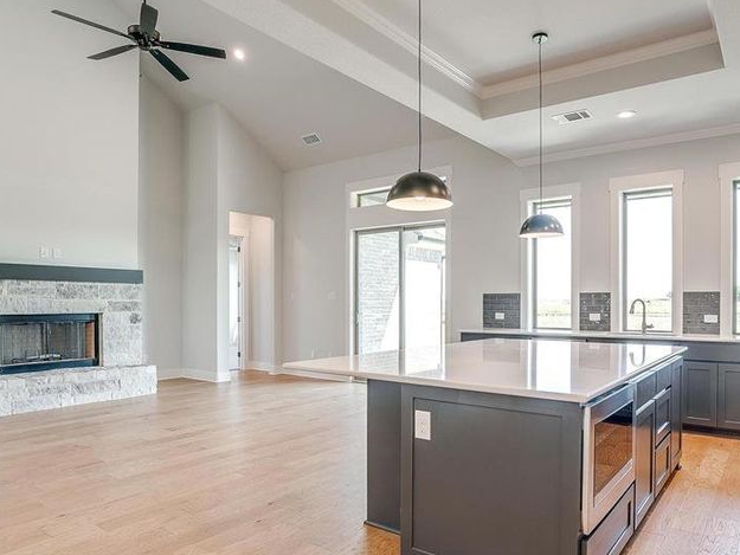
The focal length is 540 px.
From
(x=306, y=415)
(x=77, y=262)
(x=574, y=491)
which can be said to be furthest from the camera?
(x=77, y=262)

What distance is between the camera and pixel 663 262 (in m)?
5.29

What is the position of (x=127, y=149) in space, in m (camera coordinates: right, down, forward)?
(-2.97, -1.57, 7.11)

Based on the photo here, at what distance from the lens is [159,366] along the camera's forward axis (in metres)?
8.17

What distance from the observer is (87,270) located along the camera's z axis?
662 cm

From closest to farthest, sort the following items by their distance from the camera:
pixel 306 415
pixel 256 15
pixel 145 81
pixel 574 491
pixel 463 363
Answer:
1. pixel 574 491
2. pixel 463 363
3. pixel 256 15
4. pixel 306 415
5. pixel 145 81

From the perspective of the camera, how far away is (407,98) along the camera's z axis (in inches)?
184

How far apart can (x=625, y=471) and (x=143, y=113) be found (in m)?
7.80

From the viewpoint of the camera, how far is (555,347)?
140 inches

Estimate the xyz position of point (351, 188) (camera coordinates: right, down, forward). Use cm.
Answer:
(-25, -127, 791)

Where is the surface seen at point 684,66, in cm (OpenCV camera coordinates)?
(240, -161, 393)

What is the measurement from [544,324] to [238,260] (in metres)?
5.57

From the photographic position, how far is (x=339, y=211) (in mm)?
8074

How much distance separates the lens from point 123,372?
681 cm

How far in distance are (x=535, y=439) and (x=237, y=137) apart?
7300 millimetres

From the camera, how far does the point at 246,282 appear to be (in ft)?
31.1

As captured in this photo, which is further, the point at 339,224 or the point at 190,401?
the point at 339,224

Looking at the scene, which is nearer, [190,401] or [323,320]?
[190,401]

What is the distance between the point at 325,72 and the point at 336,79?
0.16 meters

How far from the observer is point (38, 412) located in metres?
5.98

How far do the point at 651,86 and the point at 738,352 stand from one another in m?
2.33

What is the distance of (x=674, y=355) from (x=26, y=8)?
7.21 metres

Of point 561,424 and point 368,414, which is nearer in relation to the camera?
point 561,424
